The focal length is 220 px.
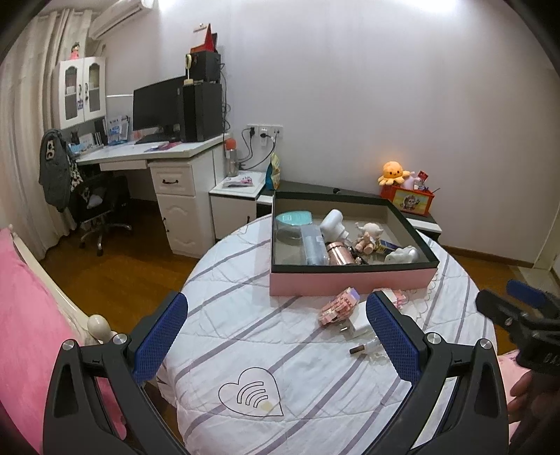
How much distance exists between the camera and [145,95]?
117.8 cm

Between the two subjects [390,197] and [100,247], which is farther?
[100,247]

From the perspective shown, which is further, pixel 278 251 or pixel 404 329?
pixel 278 251

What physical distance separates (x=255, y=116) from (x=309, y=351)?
143.3 cm

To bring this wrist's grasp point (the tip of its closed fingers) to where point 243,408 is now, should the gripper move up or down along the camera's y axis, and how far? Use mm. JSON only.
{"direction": "down", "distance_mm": 148}

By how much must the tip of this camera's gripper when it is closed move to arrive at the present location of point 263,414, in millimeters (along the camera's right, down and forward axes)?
(-11, 151, 28)

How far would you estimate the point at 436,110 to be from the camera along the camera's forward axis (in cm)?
97.0

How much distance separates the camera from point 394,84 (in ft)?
3.213

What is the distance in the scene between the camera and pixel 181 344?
0.221m

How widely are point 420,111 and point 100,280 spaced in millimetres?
2454

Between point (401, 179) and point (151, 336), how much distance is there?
138.9 centimetres

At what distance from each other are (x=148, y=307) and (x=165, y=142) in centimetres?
103.2

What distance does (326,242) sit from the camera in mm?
385

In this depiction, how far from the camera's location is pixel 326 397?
0.573 ft

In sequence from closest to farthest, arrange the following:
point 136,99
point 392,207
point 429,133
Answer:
point 392,207 → point 429,133 → point 136,99

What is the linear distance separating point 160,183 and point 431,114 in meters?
1.786

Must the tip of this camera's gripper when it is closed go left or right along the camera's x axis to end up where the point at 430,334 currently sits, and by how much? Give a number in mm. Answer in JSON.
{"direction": "right", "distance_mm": 63}

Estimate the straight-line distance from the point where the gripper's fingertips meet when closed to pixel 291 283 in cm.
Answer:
16.4

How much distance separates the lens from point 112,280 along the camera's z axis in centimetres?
112.6

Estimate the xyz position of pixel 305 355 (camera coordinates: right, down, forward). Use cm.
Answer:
(3.7, 14.8, 22.1)

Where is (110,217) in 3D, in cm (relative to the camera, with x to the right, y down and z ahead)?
(-149.4, -11.6, 154.7)

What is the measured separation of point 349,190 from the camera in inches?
56.40

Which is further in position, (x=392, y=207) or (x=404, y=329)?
(x=392, y=207)

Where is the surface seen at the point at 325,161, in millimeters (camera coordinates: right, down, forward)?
(346, -468, 1382)

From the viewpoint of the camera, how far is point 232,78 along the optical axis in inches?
46.66

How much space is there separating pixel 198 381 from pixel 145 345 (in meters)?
0.177

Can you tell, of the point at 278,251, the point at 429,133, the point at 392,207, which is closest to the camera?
the point at 278,251
